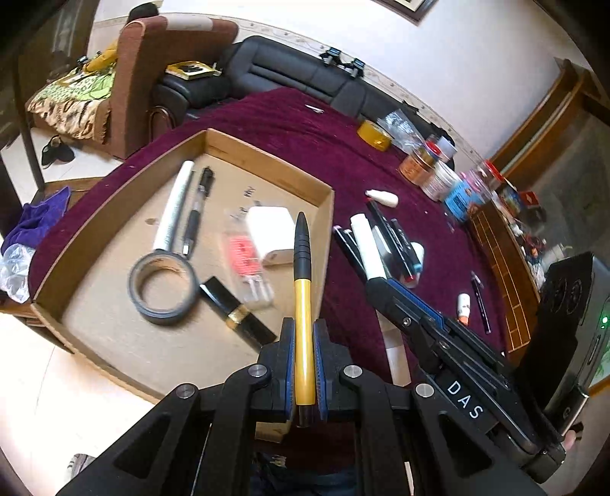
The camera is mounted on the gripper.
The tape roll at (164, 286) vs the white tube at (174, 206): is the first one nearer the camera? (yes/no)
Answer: yes
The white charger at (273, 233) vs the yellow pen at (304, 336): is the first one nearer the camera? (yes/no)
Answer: no
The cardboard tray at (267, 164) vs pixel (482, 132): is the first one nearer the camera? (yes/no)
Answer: yes
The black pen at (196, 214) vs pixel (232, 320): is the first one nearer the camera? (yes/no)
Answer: no
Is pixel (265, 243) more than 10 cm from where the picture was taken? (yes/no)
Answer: yes
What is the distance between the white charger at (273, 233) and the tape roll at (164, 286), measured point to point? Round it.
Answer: My estimate is 0.11 m.
